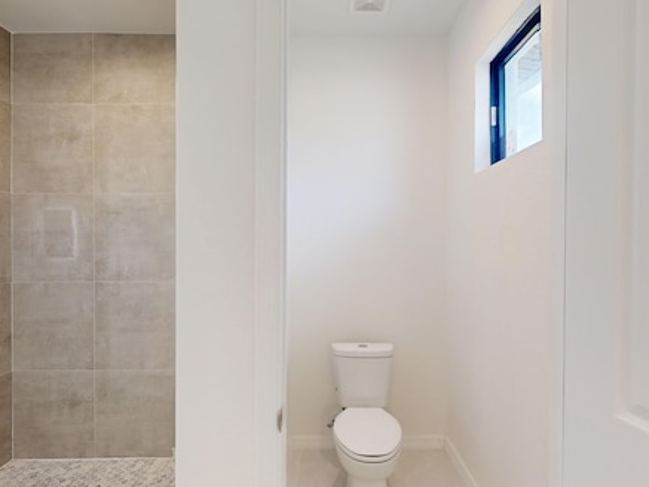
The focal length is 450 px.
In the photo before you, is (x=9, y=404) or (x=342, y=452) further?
(x=9, y=404)

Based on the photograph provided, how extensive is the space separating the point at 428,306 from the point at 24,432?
89.7 inches

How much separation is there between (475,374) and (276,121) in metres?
1.69

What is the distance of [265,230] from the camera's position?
1011mm

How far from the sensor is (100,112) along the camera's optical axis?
7.63 ft

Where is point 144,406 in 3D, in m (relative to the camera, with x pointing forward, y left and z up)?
(2.34, 0.93, -0.84)

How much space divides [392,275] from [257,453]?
1.79 meters

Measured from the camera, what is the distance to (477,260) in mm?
2145

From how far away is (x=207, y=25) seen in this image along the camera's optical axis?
102 cm

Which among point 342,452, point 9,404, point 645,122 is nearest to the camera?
point 645,122

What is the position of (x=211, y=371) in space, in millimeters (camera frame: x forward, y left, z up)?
(1033, 258, -295)

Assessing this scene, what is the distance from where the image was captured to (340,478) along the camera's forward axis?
2311 mm

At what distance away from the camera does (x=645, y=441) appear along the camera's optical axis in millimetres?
634

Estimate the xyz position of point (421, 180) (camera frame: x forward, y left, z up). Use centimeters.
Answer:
(269, -58, 38)

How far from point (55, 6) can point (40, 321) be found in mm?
1522

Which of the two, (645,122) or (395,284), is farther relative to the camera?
(395,284)

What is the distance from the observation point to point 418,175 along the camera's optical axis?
2.69 metres

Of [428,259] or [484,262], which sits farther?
[428,259]

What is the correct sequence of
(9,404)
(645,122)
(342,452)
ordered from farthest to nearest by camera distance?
(9,404)
(342,452)
(645,122)

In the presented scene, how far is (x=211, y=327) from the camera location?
1029mm

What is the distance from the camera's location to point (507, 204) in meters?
1.80

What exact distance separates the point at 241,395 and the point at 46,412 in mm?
1876

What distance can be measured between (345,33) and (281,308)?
7.07 feet
